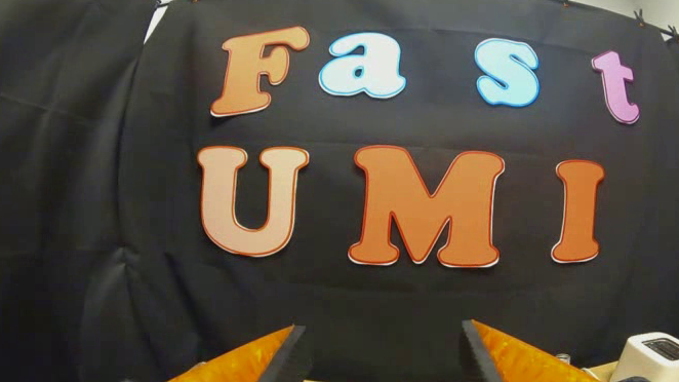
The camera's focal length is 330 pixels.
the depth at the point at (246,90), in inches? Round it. Around 37 inches.
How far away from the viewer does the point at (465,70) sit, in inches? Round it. Somewhere near 33 inches.
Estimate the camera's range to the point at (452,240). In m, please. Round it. About 0.75 meters.
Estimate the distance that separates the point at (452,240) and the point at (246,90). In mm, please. Close to 767 millimeters.
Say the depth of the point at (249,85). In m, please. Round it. Approximately 0.95 meters.
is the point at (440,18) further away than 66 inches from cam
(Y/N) N
